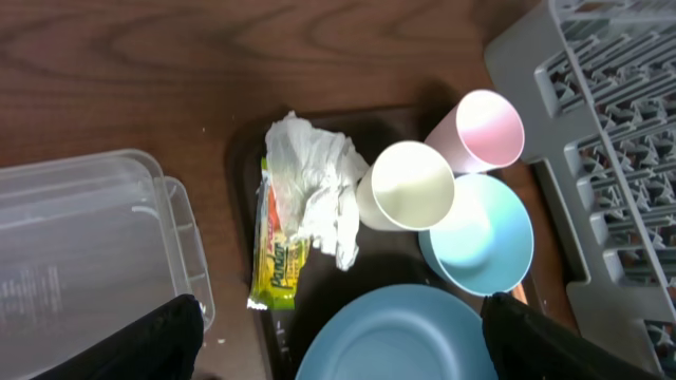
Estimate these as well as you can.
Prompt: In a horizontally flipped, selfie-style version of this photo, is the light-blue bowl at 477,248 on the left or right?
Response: left

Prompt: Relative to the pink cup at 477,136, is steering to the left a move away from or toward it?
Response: away from

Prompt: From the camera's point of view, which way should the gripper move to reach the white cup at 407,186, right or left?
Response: right

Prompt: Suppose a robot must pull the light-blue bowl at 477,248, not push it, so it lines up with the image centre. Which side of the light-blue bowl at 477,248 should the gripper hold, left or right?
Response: left

